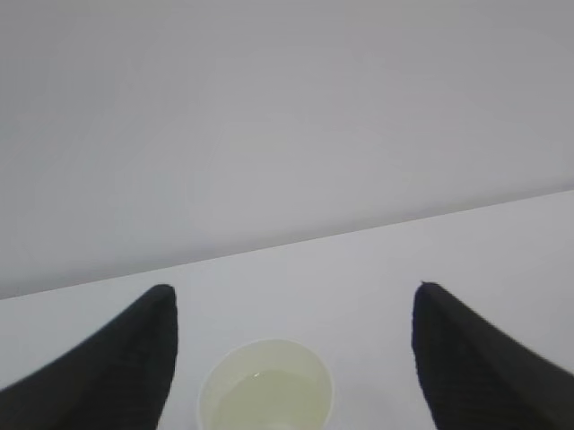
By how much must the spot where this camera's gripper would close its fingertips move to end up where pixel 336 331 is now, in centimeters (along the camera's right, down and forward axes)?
(4.0, 7.9, 25.5)

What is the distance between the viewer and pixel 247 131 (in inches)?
17.23

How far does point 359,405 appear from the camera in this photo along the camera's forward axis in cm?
31.1

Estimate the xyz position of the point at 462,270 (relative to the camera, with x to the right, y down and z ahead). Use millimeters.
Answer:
(174, 70, 440)

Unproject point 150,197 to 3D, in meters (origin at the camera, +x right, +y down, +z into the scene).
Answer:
(-0.140, -0.003, 0.454)

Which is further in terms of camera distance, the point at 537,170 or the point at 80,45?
the point at 537,170

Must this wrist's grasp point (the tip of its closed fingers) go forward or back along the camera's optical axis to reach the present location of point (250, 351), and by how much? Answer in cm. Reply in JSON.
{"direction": "forward", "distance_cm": 14.0}

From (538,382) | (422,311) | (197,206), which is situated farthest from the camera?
(197,206)

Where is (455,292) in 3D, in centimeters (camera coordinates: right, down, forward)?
(15.6, 8.6, 41.2)

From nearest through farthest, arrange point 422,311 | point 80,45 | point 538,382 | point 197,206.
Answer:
point 538,382 < point 422,311 < point 80,45 < point 197,206

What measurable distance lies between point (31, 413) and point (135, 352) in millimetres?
29

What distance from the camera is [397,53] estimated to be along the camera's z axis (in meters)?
0.43

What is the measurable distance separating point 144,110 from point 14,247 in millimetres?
199

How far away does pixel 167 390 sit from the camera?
0.11 meters

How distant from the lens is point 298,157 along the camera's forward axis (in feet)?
1.54

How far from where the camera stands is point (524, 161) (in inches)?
21.75

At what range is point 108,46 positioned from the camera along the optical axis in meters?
0.37

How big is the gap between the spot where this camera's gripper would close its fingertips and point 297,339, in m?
0.26

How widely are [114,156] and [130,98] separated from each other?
61mm

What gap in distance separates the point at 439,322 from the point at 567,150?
1.852ft

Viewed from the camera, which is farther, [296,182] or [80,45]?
[296,182]

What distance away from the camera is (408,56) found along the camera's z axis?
1.426 feet

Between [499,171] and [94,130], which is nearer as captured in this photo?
[94,130]

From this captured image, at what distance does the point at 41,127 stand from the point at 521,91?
487mm

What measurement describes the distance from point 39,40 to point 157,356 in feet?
1.12

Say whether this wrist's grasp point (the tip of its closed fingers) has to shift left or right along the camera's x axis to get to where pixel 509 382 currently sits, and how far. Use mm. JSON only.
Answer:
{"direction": "right", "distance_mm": 34}

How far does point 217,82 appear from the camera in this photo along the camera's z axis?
404 mm
